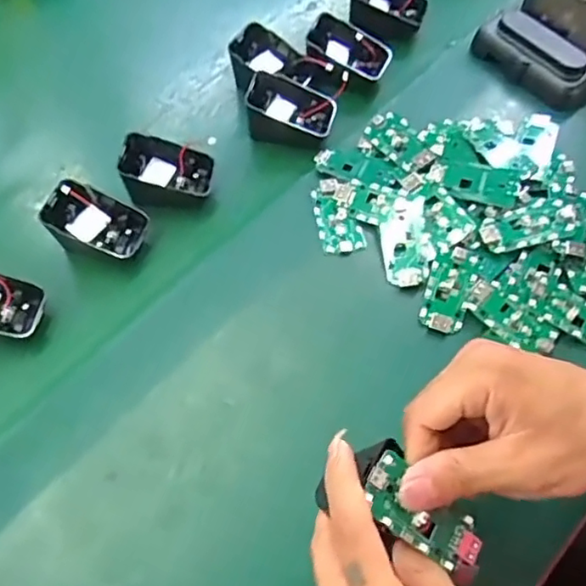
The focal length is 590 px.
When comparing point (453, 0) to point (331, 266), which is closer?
point (331, 266)

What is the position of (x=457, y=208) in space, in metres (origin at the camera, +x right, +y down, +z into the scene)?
(0.118, -0.058, 0.442)

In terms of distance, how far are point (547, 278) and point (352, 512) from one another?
250 mm

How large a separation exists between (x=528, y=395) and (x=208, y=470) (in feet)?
0.654

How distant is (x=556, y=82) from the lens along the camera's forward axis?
52.2cm

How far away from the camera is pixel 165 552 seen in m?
0.334

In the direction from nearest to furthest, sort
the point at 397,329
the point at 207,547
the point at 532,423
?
the point at 532,423 < the point at 207,547 < the point at 397,329

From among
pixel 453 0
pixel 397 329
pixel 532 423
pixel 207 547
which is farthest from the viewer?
pixel 453 0

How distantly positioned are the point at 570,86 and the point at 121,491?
472 millimetres

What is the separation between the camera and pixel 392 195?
451 mm

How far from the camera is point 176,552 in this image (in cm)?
33.5

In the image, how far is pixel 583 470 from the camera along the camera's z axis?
254 mm

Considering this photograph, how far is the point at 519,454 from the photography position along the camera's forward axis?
25.6cm

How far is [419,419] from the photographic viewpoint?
10.84 inches

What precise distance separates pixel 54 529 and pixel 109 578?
44mm

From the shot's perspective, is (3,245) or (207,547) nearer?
(207,547)

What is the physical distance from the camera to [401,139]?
480 mm

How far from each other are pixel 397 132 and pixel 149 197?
7.78 inches

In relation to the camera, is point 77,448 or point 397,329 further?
point 397,329

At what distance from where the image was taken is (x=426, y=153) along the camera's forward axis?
0.464 meters

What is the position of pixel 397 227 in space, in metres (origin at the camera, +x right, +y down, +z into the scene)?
(0.074, -0.045, 0.437)

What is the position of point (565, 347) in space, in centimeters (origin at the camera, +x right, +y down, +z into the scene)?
(18.2, 3.9, 40.0)

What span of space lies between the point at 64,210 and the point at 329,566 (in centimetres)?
30.6
